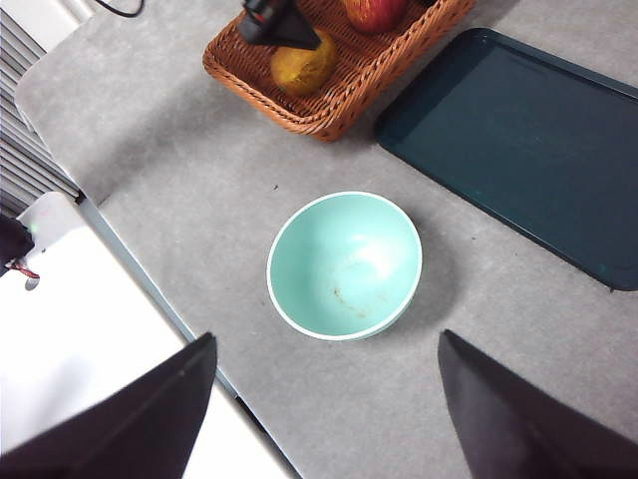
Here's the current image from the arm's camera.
1. Estimate the true distance between the flat dark tray seen at (518, 140) and point (600, 256). I need it in cm. Tell me briefly.
Straight-line distance, the flat dark tray seen at (518, 140) to point (600, 256): 12.2 cm.
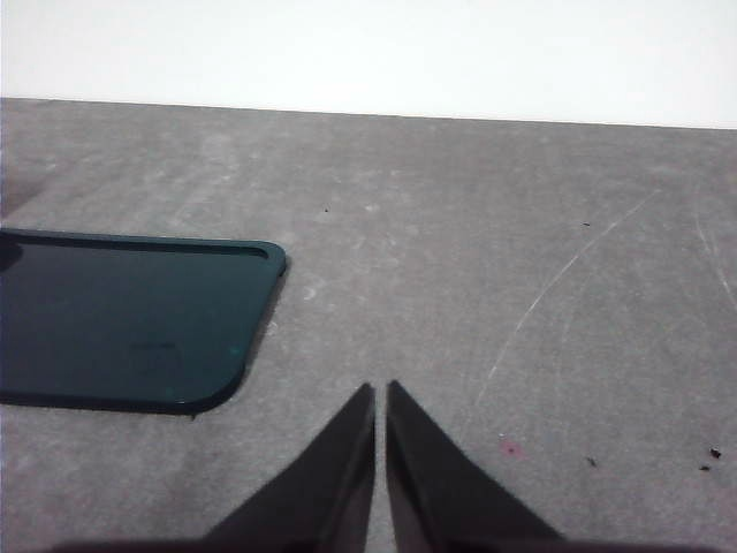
2. Estimate the true distance between point (677, 169) and the black tray seen at (128, 317). I need it in cm. Tell me briefly.
Straight-line distance, point (677, 169) to the black tray seen at (128, 317): 54.0 cm.
